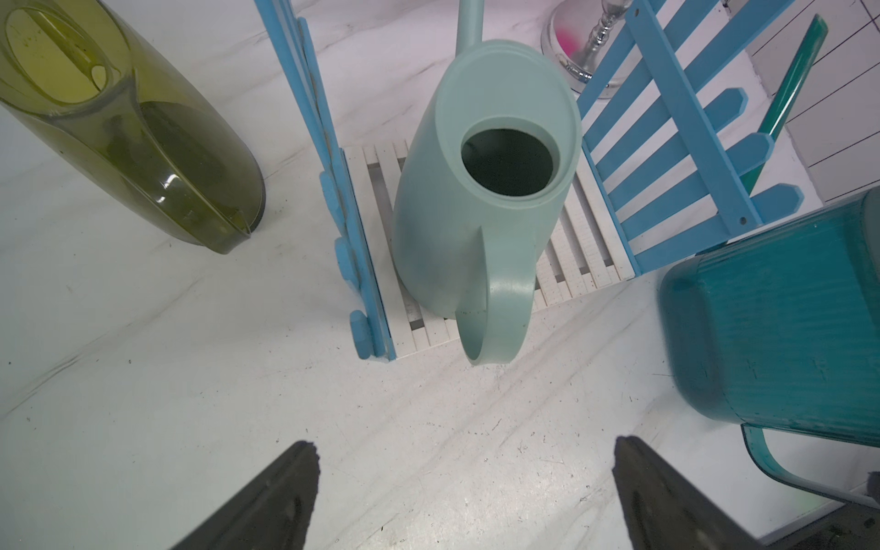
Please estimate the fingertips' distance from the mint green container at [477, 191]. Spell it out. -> one hundred two millimetres
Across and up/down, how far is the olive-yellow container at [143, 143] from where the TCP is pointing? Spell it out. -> left by one hundred seventy-five millimetres; up by seventy-one millimetres
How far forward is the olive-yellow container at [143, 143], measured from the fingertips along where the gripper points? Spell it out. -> one hundred twenty-seven millimetres
